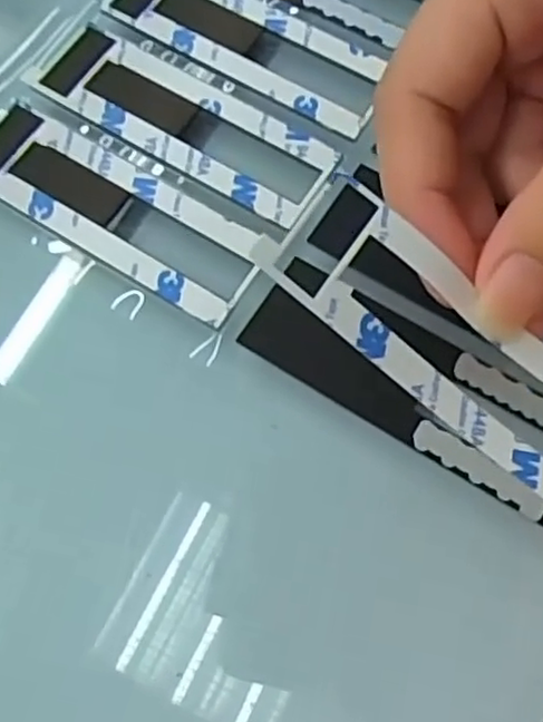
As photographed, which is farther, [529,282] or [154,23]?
[154,23]

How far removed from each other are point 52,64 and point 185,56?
3.8 centimetres

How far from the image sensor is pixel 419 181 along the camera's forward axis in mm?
157

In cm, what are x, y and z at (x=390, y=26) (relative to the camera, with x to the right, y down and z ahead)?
(3.4, -9.7, 21.7)

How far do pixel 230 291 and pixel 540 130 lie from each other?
83 mm

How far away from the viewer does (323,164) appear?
0.203 meters

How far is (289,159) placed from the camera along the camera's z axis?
0.673 feet

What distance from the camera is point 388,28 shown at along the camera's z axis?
217mm

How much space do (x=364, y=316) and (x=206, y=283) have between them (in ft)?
0.183

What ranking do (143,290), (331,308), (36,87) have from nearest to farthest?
(331,308)
(143,290)
(36,87)

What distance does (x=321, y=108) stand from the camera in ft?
0.683

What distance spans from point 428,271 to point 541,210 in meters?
0.024

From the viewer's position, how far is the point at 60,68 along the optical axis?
8.50 inches

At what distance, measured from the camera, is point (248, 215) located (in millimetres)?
199

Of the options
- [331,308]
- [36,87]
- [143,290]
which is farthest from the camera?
[36,87]

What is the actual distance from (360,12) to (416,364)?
0.397 feet

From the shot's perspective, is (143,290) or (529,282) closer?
(529,282)

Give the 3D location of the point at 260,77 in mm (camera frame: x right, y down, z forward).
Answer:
(-3, -80, 213)

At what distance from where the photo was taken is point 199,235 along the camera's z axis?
0.649 ft

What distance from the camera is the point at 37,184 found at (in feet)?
0.669

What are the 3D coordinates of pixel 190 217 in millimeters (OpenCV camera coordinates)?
(-21, -38, 199)

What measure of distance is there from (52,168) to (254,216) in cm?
5.7

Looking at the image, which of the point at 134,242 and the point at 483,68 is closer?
the point at 483,68
